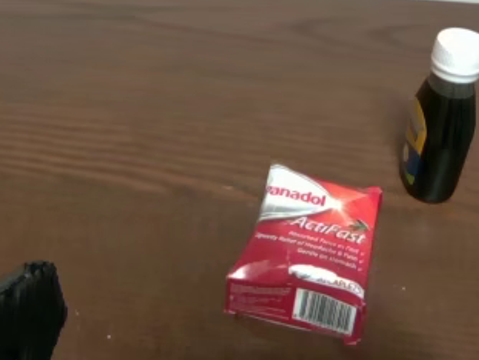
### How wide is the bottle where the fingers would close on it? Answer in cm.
3.7 centimetres.

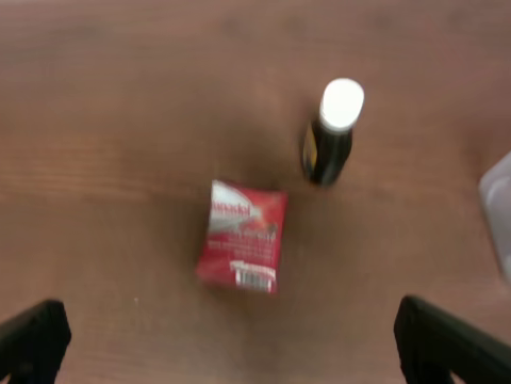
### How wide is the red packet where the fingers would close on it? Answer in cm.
6.2 centimetres.

